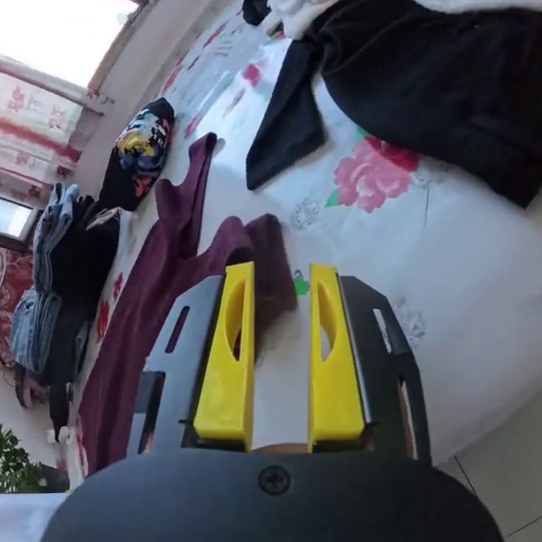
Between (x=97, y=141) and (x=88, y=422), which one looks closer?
(x=88, y=422)

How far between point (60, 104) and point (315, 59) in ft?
6.091

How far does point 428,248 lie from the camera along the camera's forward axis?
0.608ft

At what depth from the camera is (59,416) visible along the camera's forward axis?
1028 millimetres

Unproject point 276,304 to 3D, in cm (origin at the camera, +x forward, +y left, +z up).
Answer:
(27.3, -0.6, -3.5)

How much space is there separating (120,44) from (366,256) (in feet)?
6.764

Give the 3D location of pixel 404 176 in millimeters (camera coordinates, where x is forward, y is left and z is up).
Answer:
(213, -118, 82)

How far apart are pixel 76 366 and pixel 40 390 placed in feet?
2.441

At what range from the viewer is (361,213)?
0.773ft

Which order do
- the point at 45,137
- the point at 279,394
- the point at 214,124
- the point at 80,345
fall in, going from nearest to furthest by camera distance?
the point at 279,394 → the point at 214,124 → the point at 80,345 → the point at 45,137

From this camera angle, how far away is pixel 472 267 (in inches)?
6.25

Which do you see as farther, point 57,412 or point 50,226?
point 57,412

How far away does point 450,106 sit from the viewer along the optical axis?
0.519ft

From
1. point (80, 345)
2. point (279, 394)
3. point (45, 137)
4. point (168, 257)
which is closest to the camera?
point (279, 394)

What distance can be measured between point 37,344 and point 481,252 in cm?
119.0

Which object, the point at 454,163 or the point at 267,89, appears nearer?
the point at 454,163

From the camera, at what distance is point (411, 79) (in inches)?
7.49

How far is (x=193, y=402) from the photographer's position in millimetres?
65

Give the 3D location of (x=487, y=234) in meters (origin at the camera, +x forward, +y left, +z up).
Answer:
(0.155, -0.154, 0.026)

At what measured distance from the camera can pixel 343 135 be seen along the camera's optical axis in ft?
0.901

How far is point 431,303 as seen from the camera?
0.174 meters

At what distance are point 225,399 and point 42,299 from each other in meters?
1.085

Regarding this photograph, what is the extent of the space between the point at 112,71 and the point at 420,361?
6.957 feet
